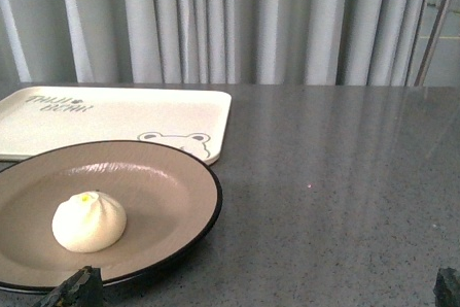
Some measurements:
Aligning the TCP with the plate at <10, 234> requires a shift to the left.
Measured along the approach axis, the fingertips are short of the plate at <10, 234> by 7.7 in.
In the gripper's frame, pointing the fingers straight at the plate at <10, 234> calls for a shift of 7.4 in left and 5.2 in down.
